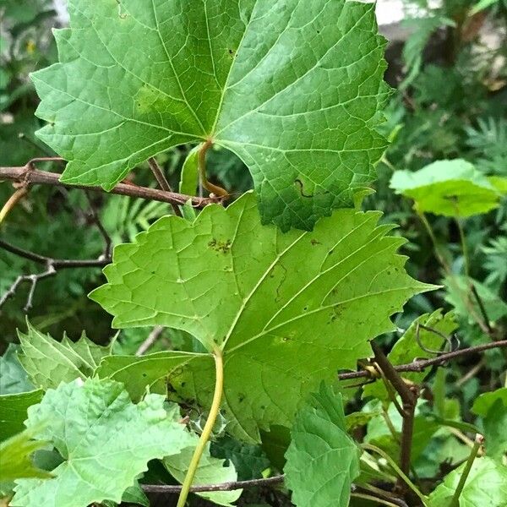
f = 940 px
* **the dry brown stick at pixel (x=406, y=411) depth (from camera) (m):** 0.356
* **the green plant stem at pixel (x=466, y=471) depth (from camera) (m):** 0.320
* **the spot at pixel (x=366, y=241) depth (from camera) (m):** 0.309
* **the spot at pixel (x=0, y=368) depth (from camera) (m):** 0.381
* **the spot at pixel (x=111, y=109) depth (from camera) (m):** 0.300
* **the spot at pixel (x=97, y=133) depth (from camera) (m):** 0.300
